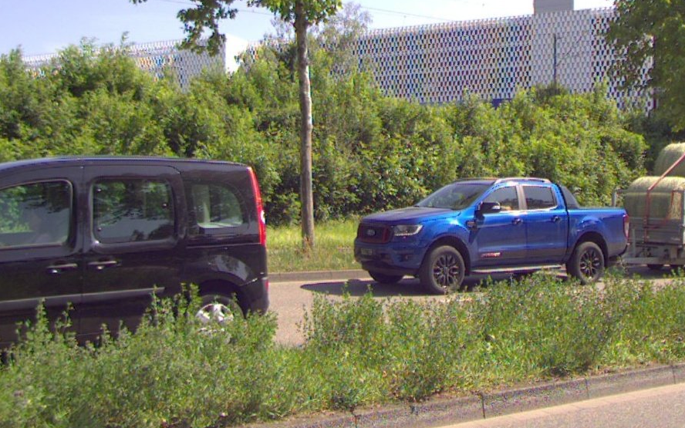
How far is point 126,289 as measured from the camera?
6614 millimetres

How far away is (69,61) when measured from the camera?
2913cm

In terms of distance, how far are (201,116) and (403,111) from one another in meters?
11.2

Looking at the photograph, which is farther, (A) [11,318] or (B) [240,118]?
(B) [240,118]

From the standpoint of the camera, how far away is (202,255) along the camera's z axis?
23.0 feet

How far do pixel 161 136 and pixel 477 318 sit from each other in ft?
77.2

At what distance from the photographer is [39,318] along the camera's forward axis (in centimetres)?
646

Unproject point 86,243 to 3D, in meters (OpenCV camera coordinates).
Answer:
(-2.16, 0.24, 6.49)

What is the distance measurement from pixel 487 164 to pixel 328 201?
7.73 m

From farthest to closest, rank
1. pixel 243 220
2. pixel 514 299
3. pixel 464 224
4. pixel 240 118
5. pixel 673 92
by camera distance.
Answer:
1. pixel 240 118
2. pixel 673 92
3. pixel 464 224
4. pixel 243 220
5. pixel 514 299

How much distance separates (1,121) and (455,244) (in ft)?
61.0

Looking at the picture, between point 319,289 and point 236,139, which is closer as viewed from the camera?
point 319,289

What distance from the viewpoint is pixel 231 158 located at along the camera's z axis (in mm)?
25064

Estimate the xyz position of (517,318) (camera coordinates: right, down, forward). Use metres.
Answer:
(1.50, 0.86, 6.48)

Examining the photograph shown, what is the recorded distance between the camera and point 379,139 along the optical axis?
3241cm

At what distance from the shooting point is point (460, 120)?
118 feet

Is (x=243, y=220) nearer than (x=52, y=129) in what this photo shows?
Yes

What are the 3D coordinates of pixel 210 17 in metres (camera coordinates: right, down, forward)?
(-2.84, -4.06, 16.28)

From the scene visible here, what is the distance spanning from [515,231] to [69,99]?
20.1m

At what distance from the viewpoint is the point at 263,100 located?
1368 inches

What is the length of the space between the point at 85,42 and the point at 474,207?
22.4 m

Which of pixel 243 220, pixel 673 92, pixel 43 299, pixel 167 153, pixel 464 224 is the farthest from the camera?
pixel 167 153

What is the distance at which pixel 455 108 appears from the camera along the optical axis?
1413 inches
